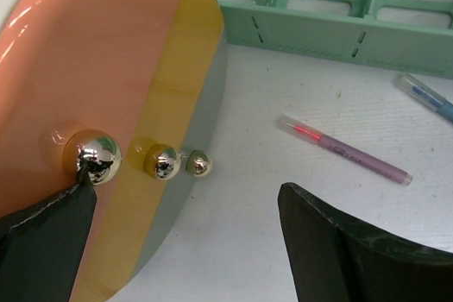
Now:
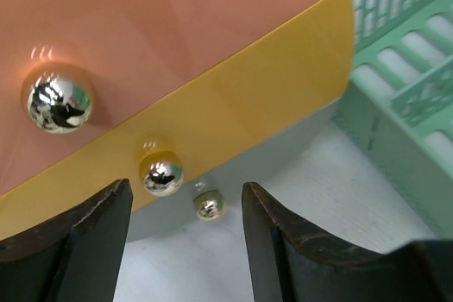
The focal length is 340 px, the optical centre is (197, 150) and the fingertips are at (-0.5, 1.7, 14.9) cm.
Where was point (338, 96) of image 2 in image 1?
[222, 23]
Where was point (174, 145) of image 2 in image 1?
[153, 139]
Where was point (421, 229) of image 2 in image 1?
[334, 66]
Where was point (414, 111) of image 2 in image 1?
out of view
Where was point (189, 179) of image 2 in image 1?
[179, 153]
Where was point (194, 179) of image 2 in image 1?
[179, 152]
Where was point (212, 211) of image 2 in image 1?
[203, 166]
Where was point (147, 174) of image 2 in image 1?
[155, 168]
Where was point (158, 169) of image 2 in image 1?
[158, 160]
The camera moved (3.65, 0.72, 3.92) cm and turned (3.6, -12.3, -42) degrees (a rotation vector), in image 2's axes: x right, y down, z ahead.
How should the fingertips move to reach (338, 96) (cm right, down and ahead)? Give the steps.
In image 1: (222, 23)
Lens distortion: small
With the camera's turn undone = (222, 23) rotated by (-3.6, 12.3, 42) degrees = (367, 115)
Parallax in x = 367 − 338 = 29 px
Pixels from centre = 367 − 197 = 170 px
Depth = (focal length × move right − pixels from centre × move ahead) ÷ parallax = (340 × 3.65 − 170 × 3.92) ÷ 29 = (1241 − 666.4) ÷ 29 = 574.6 ÷ 29 = 19.8 cm
Right of the camera = (x − centre x) × depth ÷ focal length = (338 − 197) × 19.8 ÷ 340 = 8.2 cm
Down from the camera = (y − centre y) × depth ÷ focal length = (96 − 150) × 19.8 ÷ 340 = -3.1 cm
Offset = (right, down, depth) − fingertips = (8.2, -3.1, 19.8) − (-0.5, 1.7, 14.9) = (8.7, -4.8, 4.9) cm
Would closing now pinch that exact spot? no
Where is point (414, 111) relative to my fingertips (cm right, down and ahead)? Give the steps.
In image 1: out of view, so can't triangulate
Depth ≈ 23.3 cm
Right of the camera ≈ 15.1 cm
Down from the camera ≈ -2.7 cm
Offset = (right, down, depth) − fingertips = (15.1, -2.7, 23.3) − (-0.5, 1.7, 14.9) = (15.6, -4.4, 8.4) cm
Would closing now pinch that exact spot? no
